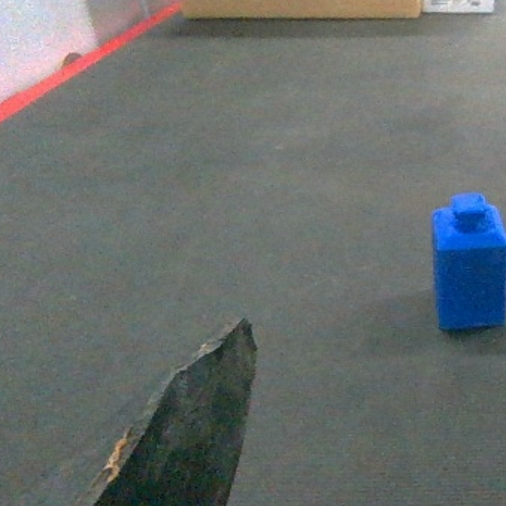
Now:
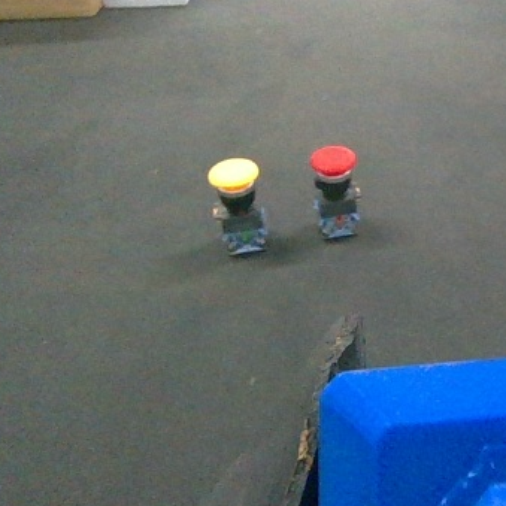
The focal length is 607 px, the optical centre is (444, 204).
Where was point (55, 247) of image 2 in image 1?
[473, 190]
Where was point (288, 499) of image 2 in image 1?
on the gripper
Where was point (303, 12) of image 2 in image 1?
out of view
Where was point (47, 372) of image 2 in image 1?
out of view
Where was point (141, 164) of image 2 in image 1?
out of view
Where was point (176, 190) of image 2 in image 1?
out of view
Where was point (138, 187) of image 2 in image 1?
out of view
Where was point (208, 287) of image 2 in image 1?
out of view
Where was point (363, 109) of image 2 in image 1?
out of view
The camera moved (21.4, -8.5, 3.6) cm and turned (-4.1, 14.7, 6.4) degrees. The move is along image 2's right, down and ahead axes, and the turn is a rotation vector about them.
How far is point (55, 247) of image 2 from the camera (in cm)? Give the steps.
Match in image 1: (473, 190)
Lens distortion: small
Without the rotation = (473, 190) rotated by (4.1, -14.7, -6.4) degrees = (311, 151)
Parallax in x = 311 - 55 = 256 px
Pixels from centre = 311 - 444 = -133 px
Depth = (focal length · move right - pixels from centre · move ahead) / parallax = (607 · 21.4 - (-133) · 3.6) / 256 = (12989.8 - (-478.8)) / 256 = 13468.6 / 256 = 52.6 cm
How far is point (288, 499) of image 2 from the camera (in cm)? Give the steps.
Match in image 1: it moves with the camera, so can't triangulate
Depth ≈ 6.3 cm
